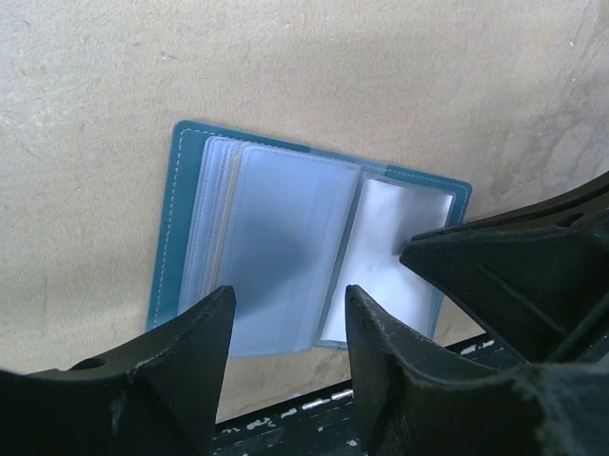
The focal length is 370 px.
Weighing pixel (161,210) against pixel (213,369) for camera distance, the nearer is pixel (213,369).
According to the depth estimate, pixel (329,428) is 22.7 centimeters from the camera.
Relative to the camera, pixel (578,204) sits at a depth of 14.6 centimeters.
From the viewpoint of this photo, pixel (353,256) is 18.9 centimeters away.
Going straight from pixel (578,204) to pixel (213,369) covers 15.0 centimeters.
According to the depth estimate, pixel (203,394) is 10.1 centimeters from the camera.
